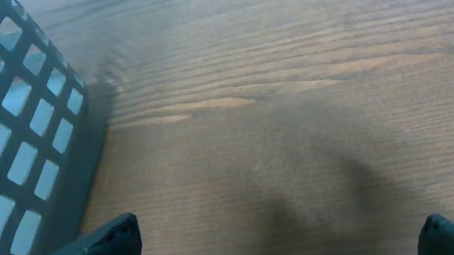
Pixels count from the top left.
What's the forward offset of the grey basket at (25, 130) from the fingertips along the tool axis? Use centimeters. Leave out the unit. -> 11.1
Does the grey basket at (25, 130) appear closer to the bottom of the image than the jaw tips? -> no
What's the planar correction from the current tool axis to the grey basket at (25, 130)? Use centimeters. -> 15.7 to the left / 2.7 down
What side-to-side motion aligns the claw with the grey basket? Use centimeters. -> 15.7 to the left
